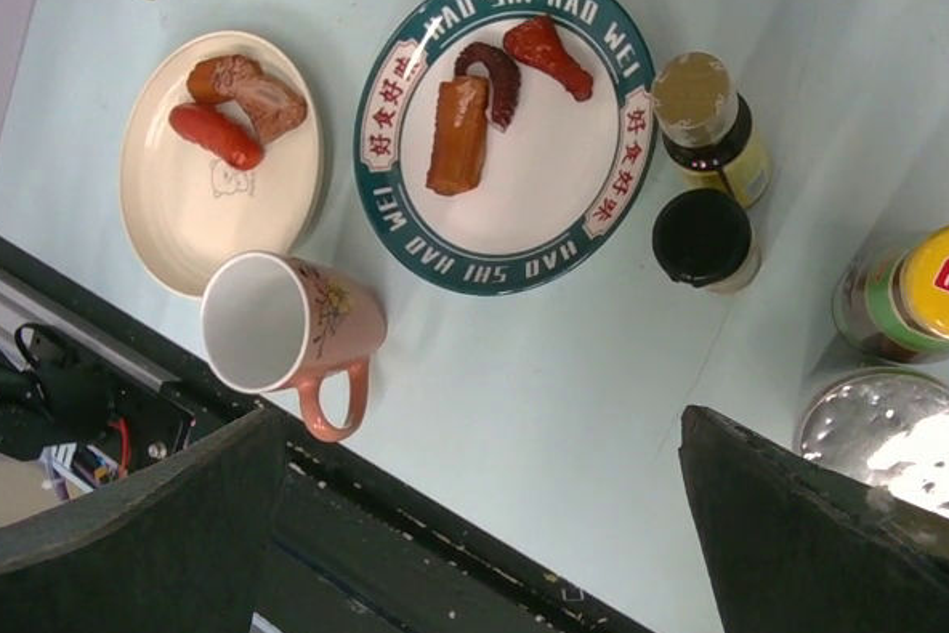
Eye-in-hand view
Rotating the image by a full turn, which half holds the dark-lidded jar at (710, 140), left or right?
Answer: right
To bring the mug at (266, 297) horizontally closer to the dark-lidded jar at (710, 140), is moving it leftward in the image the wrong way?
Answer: yes
